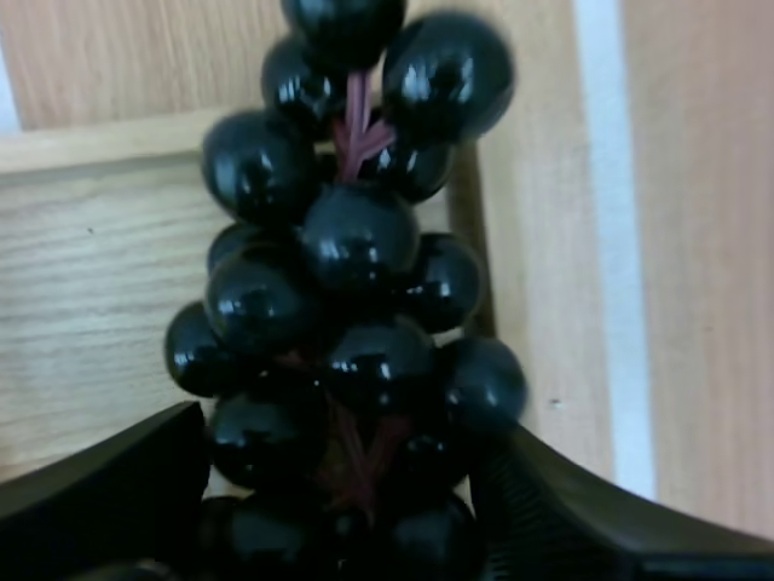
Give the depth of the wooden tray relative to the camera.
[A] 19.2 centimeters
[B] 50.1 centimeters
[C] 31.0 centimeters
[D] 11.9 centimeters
D
